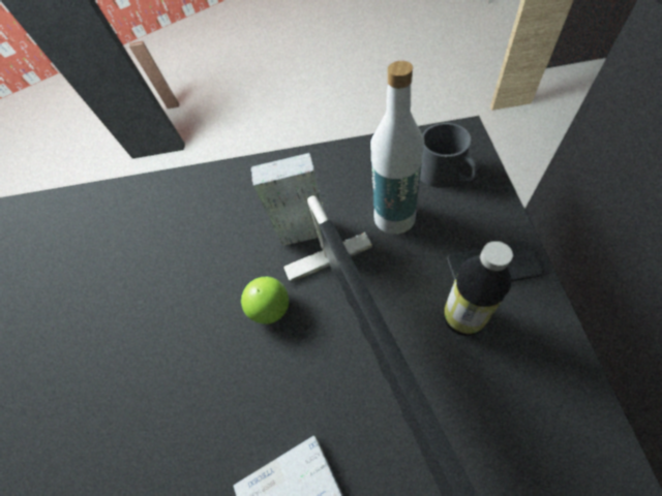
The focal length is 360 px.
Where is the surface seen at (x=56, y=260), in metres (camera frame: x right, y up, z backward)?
(-0.564, -0.027, -0.730)

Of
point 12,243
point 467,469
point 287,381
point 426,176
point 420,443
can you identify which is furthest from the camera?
point 12,243

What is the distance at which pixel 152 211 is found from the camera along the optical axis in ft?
2.515

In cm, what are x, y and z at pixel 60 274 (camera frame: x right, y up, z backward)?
(-54.1, -5.3, -71.0)

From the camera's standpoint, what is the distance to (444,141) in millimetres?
701

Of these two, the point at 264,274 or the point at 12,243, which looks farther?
the point at 12,243

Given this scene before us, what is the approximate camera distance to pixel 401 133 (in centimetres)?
47.6

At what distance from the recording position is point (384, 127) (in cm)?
48.4

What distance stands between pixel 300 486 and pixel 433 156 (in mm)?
551

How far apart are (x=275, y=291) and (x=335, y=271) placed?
119 mm

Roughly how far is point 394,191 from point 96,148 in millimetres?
2382

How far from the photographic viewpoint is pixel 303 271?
0.627 meters

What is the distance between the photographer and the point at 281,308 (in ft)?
1.839

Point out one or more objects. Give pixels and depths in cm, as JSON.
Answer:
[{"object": "mug", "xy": [446, 165], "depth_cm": 64.5}, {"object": "box", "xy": [289, 196], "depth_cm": 56.4}, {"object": "bottle", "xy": [397, 155], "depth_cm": 49.4}]

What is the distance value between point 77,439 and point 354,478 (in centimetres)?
42.4

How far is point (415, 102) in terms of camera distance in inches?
81.71

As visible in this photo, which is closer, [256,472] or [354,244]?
[256,472]

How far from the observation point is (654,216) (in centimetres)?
65.7
